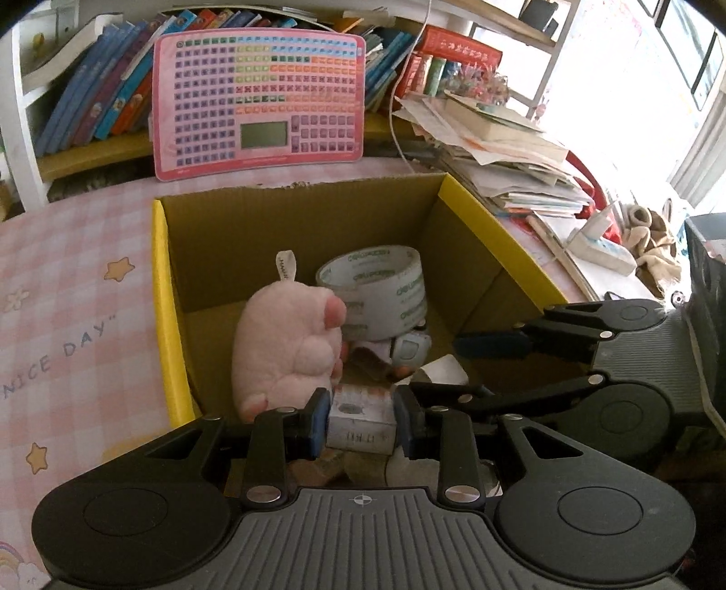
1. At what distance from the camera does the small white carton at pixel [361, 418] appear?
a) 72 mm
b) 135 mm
b) 135 mm
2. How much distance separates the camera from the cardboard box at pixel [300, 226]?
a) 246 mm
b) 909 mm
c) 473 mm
a) 246 mm
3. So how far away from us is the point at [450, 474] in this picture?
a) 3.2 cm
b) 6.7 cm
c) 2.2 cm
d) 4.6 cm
b) 6.7 cm
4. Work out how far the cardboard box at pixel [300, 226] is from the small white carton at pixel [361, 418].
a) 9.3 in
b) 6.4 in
b) 6.4 in
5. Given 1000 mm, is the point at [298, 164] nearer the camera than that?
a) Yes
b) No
a) Yes
